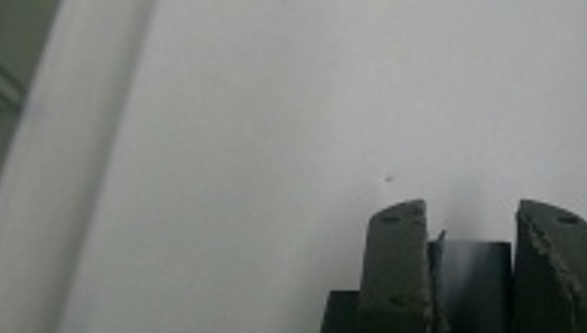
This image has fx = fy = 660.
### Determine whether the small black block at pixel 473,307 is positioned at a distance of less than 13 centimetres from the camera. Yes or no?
Yes.

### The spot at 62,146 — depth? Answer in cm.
About 14.0 centimetres.

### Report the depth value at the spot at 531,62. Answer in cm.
About 13.5 centimetres.

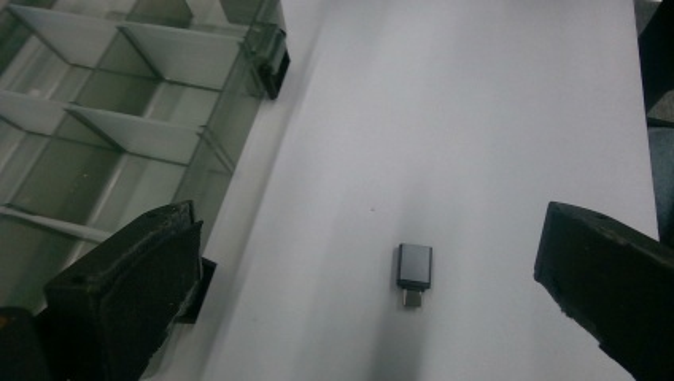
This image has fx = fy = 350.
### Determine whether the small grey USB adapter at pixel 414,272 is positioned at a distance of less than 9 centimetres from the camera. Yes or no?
No.

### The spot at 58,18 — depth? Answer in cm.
About 17.3 centimetres.

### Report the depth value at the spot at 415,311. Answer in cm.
About 15.2 centimetres.

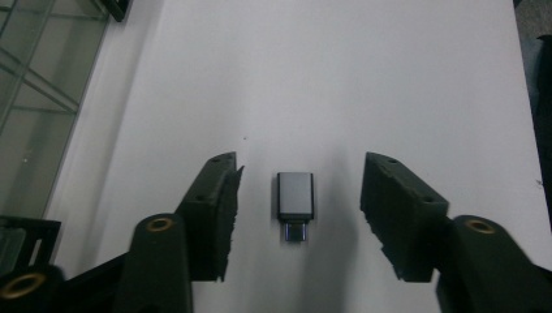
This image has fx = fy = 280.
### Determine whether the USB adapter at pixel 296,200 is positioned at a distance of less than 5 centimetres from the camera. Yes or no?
No.

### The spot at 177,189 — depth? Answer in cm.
About 11.7 centimetres.

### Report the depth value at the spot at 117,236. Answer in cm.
About 11.2 centimetres.

